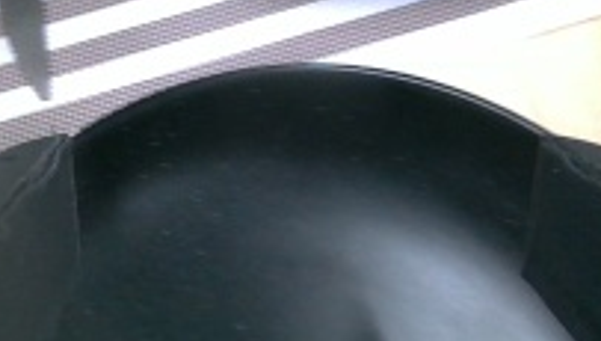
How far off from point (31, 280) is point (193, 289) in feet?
0.330

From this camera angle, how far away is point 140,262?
0.576 ft

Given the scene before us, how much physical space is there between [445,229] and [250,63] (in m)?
0.087

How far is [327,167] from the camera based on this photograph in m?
0.185

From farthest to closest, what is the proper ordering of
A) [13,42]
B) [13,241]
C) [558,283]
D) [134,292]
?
[13,42], [134,292], [558,283], [13,241]

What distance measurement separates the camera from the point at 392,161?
18.4cm

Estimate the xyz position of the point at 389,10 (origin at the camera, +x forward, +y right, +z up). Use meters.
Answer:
(0.229, 0.031, 0.057)

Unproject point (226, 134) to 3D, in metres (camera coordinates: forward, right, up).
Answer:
(0.180, -0.021, 0.010)

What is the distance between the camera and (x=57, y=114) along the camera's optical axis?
0.697 ft

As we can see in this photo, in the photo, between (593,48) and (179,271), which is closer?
(179,271)

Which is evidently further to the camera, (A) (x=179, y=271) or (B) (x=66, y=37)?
(B) (x=66, y=37)

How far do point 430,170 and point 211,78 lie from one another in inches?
2.59

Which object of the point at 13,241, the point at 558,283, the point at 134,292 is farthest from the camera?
the point at 134,292

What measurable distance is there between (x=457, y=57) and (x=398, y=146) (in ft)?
0.189

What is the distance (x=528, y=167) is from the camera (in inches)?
6.92

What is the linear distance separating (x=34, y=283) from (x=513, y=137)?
0.134m

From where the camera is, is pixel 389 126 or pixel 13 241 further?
pixel 389 126

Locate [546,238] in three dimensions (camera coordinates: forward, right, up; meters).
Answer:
(0.097, 0.035, -0.010)

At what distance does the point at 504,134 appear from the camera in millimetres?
177

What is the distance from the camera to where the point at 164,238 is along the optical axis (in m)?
0.178

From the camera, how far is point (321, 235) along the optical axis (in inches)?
7.20

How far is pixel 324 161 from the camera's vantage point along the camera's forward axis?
18.5 cm

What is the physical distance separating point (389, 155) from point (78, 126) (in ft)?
0.341
